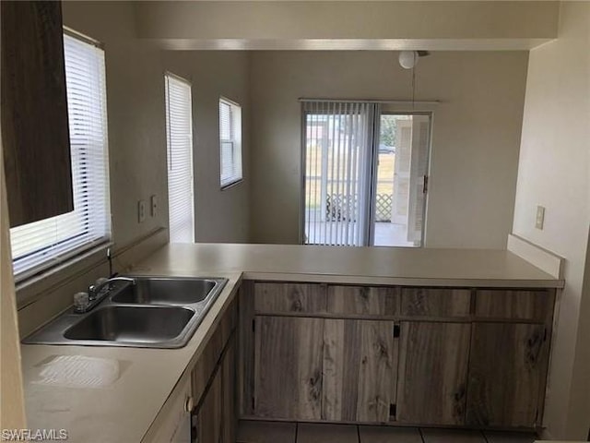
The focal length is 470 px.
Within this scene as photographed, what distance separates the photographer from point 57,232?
175 centimetres

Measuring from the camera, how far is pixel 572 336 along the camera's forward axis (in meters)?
2.21

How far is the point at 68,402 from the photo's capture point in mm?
1146

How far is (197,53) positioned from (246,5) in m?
1.43

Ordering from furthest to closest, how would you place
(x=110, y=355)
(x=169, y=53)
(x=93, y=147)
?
(x=169, y=53), (x=93, y=147), (x=110, y=355)

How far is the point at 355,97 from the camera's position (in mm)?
6199

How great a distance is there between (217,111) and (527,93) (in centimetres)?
269

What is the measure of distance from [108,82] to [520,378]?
2.44 metres

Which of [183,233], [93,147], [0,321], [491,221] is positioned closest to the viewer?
[0,321]

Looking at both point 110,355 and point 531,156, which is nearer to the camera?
point 110,355

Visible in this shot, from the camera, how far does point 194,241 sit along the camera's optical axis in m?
3.84

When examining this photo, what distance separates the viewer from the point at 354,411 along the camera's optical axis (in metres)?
2.47

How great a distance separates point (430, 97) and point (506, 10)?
3.96 metres

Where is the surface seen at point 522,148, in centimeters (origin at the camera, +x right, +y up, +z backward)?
(132, 43, -276)

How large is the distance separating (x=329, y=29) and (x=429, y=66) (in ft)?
13.6

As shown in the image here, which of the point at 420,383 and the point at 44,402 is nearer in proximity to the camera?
the point at 44,402

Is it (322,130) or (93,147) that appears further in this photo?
(322,130)

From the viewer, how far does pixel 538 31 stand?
7.58 feet

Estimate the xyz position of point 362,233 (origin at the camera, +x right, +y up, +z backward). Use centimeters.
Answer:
(93, -17, -648)

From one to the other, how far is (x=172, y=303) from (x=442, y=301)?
1.31 meters

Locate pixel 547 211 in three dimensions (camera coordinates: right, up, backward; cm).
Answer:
(130, 5, -245)

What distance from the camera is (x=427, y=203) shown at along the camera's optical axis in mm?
6379

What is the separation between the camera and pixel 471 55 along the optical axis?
6047 mm
